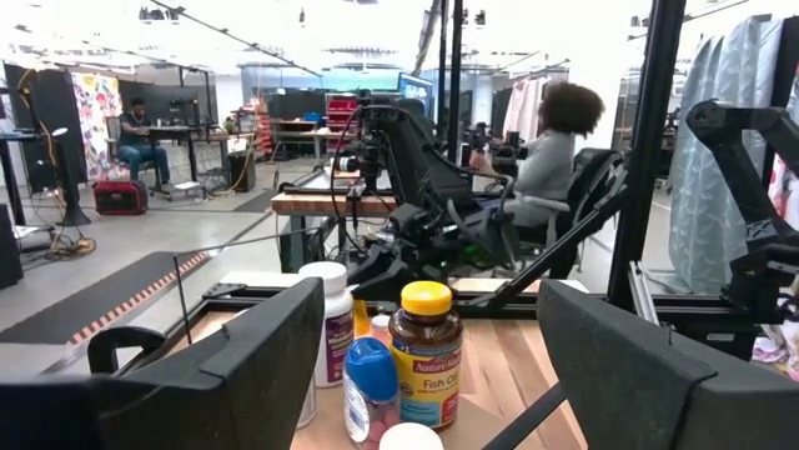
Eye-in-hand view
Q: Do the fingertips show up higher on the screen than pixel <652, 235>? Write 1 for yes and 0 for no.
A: 0
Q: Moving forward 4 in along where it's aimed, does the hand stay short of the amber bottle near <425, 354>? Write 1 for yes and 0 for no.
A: 1
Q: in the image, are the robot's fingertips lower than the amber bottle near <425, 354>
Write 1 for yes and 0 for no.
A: 0
